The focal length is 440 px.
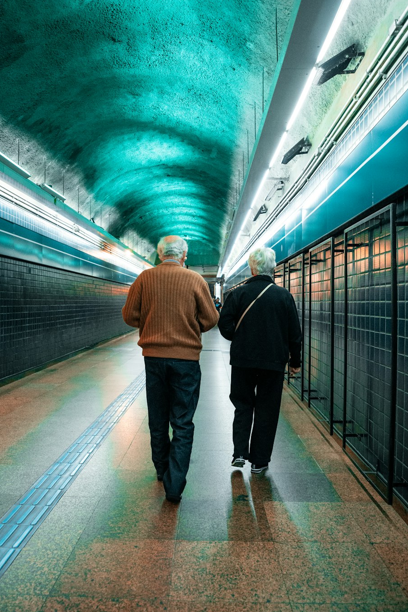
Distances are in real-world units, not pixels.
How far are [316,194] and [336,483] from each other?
11.2 feet

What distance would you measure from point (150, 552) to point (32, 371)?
5764 millimetres

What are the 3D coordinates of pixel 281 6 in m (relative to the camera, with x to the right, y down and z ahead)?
(0.74, -2.88, 4.19)

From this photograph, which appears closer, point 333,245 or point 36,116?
point 333,245

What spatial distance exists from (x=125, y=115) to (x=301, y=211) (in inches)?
141

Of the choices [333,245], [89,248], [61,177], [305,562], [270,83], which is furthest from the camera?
[89,248]

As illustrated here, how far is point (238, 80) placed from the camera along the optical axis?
5.86 metres

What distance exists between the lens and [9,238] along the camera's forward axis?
20.3 feet

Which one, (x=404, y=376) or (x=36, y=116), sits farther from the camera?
(x=36, y=116)

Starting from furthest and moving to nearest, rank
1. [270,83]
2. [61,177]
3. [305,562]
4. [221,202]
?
1. [221,202]
2. [61,177]
3. [270,83]
4. [305,562]

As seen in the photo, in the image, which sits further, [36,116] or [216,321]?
[36,116]

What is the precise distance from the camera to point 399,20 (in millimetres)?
2874

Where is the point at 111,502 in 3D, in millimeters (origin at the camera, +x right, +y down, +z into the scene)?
(-544, 1148, 2586)

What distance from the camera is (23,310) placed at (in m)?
6.95

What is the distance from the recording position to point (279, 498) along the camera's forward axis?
269 centimetres

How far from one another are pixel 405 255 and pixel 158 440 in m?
1.86

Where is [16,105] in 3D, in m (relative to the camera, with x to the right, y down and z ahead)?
(-2.46, -2.64, 5.70)

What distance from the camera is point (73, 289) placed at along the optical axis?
33.0ft

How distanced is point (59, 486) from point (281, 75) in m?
3.26

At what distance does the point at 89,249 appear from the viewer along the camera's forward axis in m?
11.2

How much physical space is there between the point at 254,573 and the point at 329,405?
265cm

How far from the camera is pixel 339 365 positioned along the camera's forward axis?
427cm

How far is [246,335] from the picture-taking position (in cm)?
297
